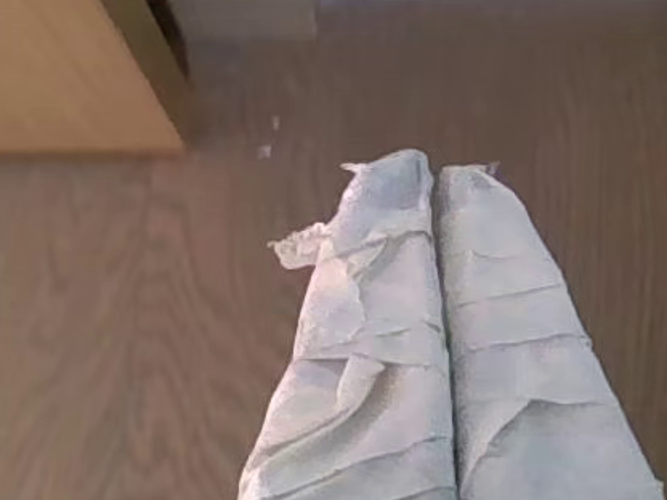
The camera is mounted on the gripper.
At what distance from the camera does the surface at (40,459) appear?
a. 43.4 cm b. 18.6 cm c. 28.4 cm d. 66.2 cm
d. 66.2 cm
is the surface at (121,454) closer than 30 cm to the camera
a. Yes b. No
b. No
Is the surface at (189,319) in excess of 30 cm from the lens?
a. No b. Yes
b. Yes
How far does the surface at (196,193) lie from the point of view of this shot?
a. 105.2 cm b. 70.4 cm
b. 70.4 cm
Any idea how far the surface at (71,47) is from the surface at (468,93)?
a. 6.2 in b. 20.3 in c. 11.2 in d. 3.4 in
c. 11.2 in
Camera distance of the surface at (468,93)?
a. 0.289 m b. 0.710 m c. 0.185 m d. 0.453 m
b. 0.710 m
